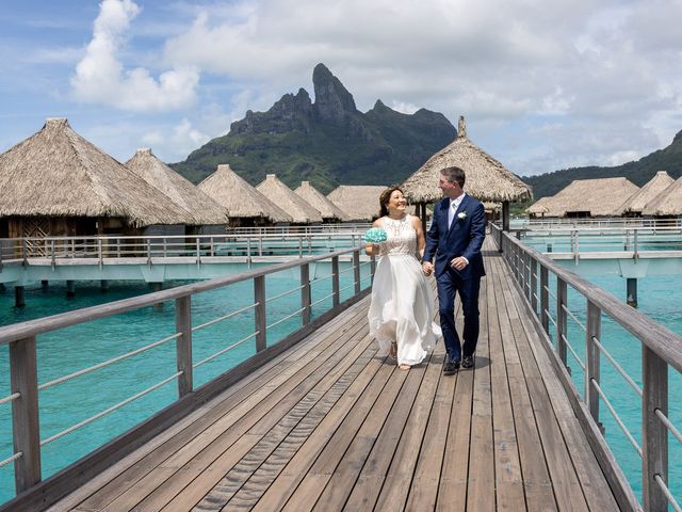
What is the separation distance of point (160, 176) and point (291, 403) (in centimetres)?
2879

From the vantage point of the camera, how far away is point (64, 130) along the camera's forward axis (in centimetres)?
2689

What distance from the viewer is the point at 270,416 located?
14.2 feet

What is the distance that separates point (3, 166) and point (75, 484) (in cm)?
2616

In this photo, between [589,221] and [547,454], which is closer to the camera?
[547,454]

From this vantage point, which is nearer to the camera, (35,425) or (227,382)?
(35,425)

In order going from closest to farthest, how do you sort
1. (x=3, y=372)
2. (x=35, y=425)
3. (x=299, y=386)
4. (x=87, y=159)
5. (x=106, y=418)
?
1. (x=35, y=425)
2. (x=299, y=386)
3. (x=106, y=418)
4. (x=3, y=372)
5. (x=87, y=159)

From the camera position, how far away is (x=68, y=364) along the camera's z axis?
14.2 metres

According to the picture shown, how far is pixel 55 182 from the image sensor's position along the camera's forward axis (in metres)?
24.5

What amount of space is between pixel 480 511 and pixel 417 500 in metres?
0.28

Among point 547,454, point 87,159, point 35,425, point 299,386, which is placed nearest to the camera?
point 35,425

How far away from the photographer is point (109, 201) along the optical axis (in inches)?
934

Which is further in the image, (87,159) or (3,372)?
(87,159)

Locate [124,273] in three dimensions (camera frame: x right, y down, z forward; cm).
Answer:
(-665, 54, 2034)

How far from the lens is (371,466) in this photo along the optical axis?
3.36m

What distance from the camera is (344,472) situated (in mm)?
3293

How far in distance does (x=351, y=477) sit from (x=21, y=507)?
1.46m

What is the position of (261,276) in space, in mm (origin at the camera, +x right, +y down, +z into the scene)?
(-735, 192, 6148)

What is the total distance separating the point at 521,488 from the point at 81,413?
9356mm

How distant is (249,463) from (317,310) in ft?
58.1

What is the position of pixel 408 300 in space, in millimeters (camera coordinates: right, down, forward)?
(579, 378, 5676)

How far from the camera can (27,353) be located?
9.53 ft

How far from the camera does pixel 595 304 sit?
3539mm
